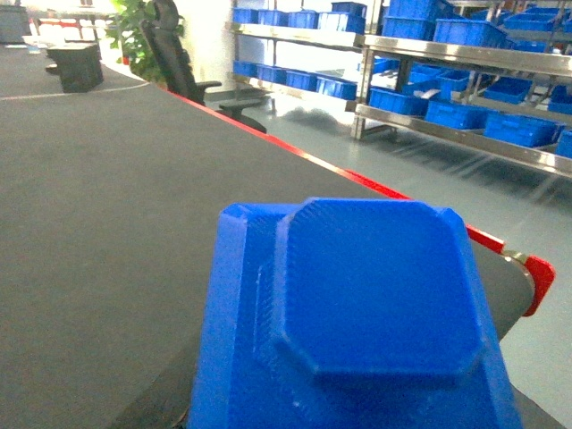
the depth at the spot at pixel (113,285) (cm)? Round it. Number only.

40

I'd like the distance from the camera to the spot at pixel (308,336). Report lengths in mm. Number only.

61

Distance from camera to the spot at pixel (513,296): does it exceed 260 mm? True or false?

true

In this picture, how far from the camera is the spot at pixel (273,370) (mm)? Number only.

63

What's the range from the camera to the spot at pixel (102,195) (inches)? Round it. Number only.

23

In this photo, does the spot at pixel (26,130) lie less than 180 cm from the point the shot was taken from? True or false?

true

